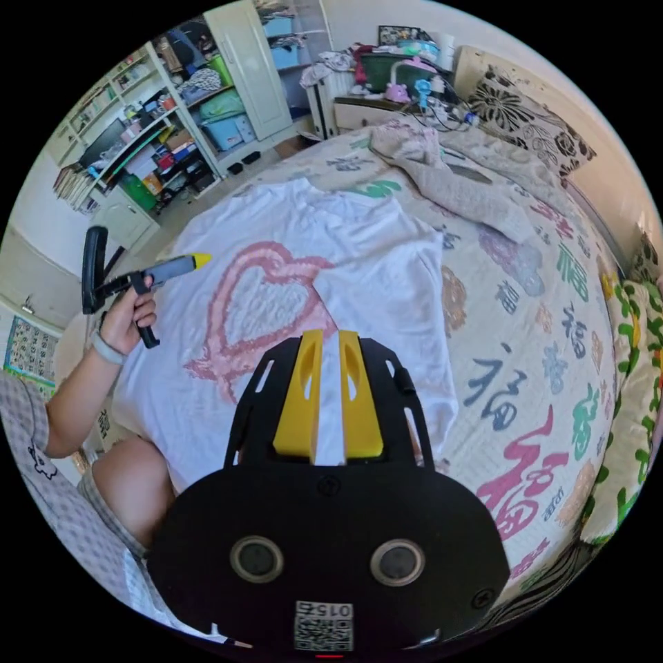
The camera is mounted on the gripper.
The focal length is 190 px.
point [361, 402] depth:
0.074 metres
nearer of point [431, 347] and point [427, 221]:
point [431, 347]
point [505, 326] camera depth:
0.220 metres
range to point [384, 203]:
0.302 metres
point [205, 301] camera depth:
0.292 metres
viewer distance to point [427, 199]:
0.306 metres
